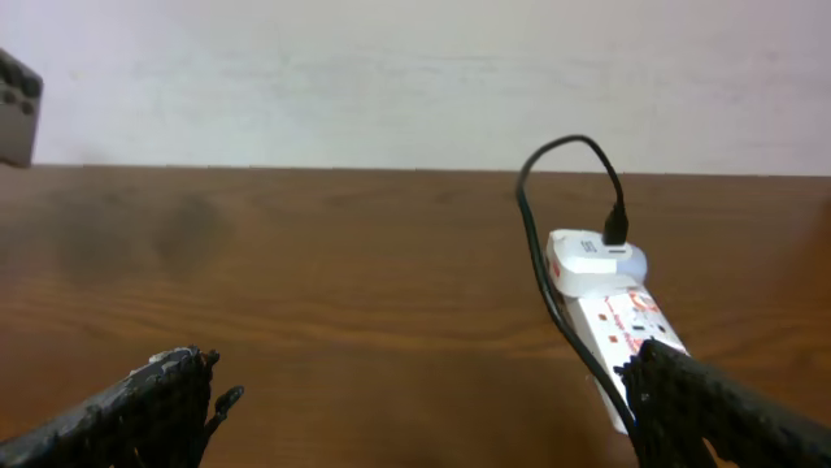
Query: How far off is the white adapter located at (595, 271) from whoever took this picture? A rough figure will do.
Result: about 33 centimeters
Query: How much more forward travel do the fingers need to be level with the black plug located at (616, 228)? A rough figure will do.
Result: about 23 centimeters
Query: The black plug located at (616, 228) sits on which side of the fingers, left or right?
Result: right
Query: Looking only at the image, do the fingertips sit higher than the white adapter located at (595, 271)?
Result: no
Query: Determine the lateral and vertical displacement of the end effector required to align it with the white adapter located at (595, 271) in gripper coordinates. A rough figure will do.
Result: 14 centimeters right, 9 centimeters down
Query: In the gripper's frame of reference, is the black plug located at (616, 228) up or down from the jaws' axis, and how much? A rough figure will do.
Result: 6 centimeters down
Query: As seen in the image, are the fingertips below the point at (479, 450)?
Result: no
